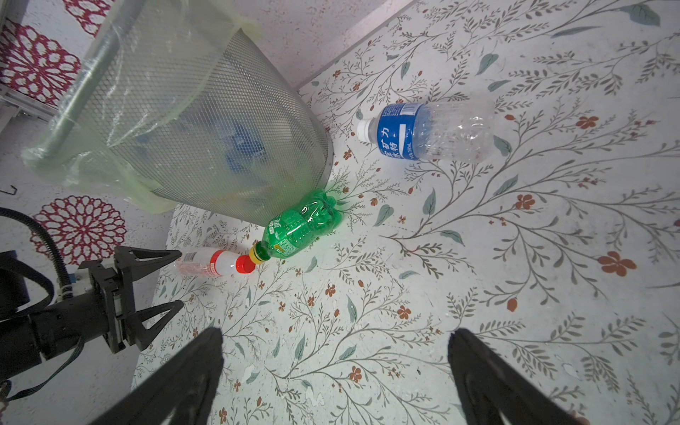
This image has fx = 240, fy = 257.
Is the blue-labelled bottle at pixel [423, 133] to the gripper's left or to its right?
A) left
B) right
B
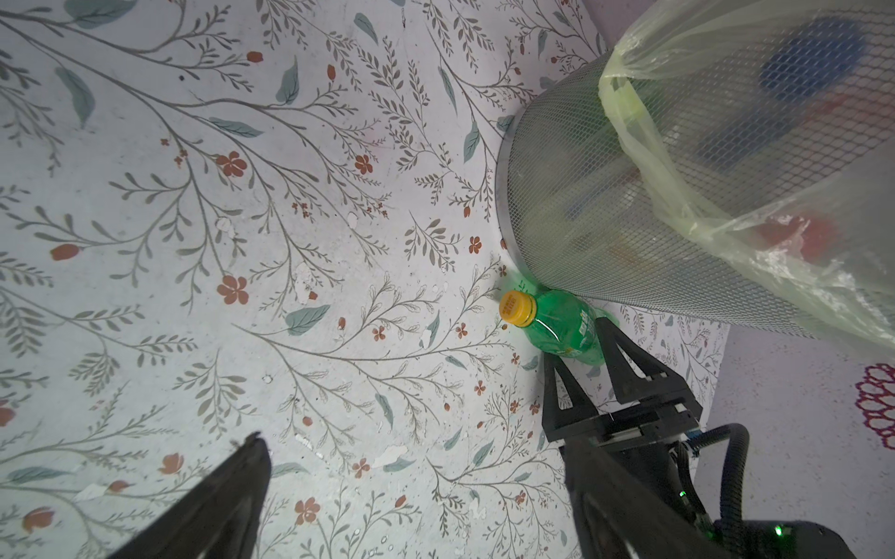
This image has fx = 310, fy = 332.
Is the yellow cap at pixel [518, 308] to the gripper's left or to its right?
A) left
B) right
B
